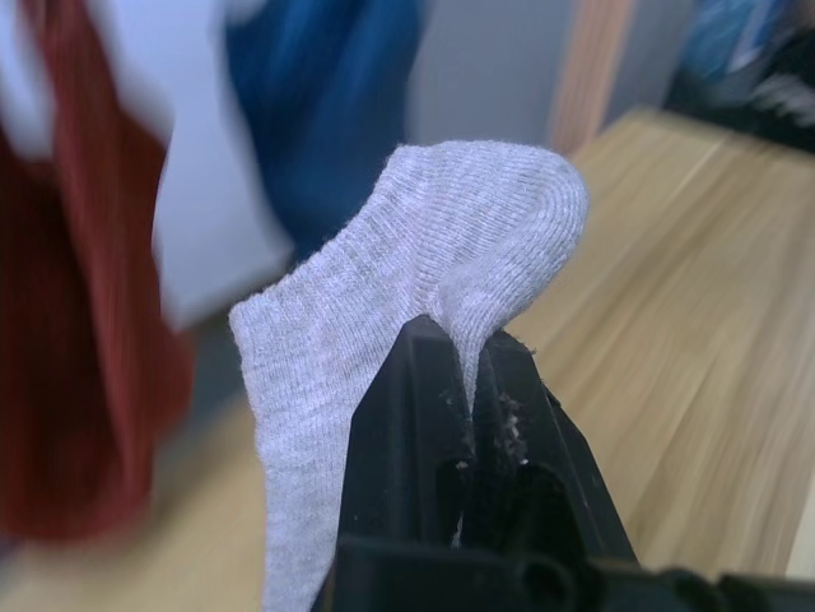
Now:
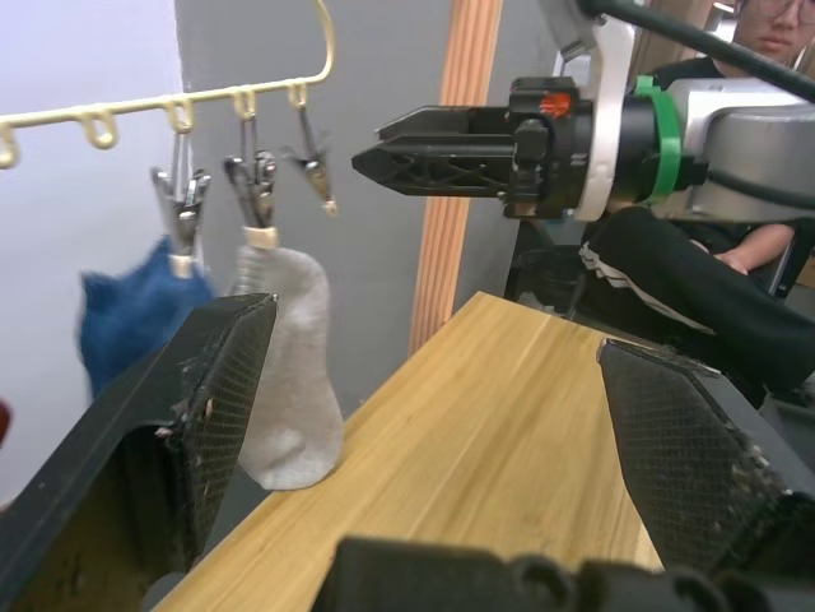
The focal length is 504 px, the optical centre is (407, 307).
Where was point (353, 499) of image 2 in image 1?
hidden
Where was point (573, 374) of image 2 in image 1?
[756, 196]
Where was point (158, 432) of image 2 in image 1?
on the gripper
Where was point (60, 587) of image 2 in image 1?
on the gripper
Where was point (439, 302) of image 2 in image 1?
[590, 112]
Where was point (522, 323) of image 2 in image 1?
[689, 144]
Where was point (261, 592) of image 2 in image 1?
hidden
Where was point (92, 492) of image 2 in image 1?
on the gripper
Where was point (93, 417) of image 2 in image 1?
on the gripper
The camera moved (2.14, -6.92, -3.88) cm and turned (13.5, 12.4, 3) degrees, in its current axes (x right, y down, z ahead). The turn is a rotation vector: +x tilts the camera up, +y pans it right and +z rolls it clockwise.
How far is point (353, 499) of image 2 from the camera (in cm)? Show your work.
Match in image 1: hidden, so can't triangulate
Depth by eye ≈ 37.4 cm
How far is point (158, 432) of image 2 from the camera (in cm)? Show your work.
Match in image 1: it moves with the camera, so can't triangulate
Depth by eye ≈ 6.1 cm
